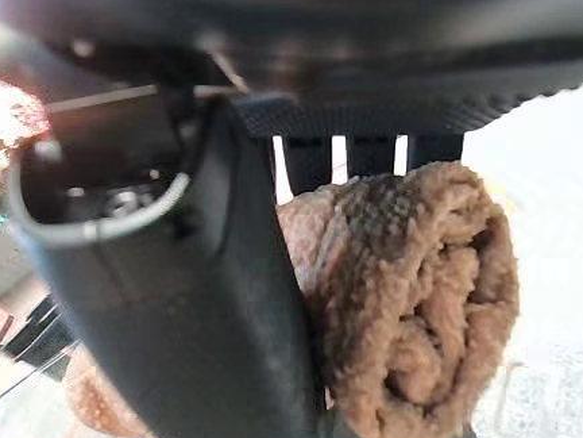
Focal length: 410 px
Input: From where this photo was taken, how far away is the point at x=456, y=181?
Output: 0.074 metres.
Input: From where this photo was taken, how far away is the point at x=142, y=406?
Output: 0.062 metres.
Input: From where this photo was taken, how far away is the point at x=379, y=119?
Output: 0.064 metres.
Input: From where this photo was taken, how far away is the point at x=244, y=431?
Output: 0.066 metres.
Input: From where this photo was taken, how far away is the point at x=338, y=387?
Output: 0.068 metres.
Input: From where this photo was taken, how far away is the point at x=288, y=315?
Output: 0.064 metres.
